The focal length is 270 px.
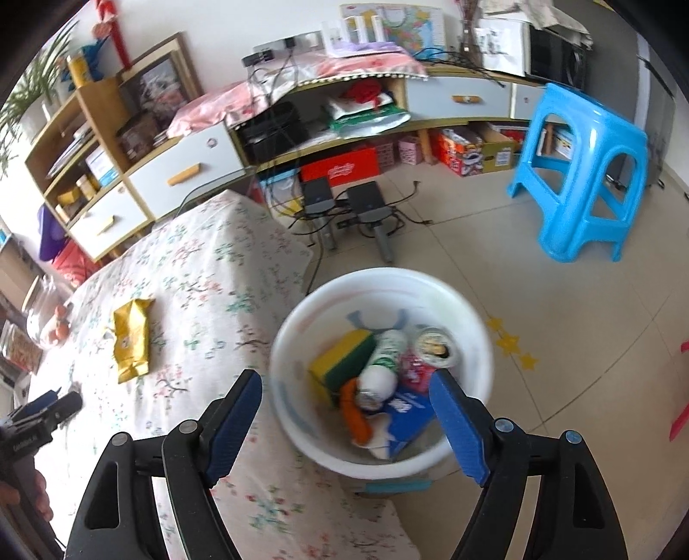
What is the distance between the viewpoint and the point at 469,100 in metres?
0.654

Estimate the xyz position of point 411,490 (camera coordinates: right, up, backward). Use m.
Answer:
(0.087, -0.247, -0.281)

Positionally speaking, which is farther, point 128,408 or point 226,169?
point 226,169

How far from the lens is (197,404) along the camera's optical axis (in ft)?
0.650

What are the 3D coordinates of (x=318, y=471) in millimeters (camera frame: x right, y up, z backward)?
(-24, -146, -197)

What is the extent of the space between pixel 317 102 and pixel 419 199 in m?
0.511

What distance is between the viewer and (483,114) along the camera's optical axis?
71.0 cm

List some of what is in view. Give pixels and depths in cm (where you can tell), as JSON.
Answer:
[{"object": "white bottle", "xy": [383, 366], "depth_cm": 26.5}, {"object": "bench", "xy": [207, 302], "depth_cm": 26.4}, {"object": "can", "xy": [435, 349], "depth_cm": 24.4}, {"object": "yellow-green sponge", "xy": [340, 362], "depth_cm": 27.8}, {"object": "blue stool", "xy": [581, 172]}]

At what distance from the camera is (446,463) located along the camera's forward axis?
0.960 feet

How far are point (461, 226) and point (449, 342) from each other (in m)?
0.572

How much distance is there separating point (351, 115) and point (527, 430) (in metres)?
0.972

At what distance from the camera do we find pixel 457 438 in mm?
77

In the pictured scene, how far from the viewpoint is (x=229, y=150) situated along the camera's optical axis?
63.5 cm

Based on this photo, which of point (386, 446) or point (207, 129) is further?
point (207, 129)

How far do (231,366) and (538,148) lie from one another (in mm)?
961

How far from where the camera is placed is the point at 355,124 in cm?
67.1

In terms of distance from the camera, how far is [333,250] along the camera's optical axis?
2.389 ft

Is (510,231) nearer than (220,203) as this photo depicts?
No
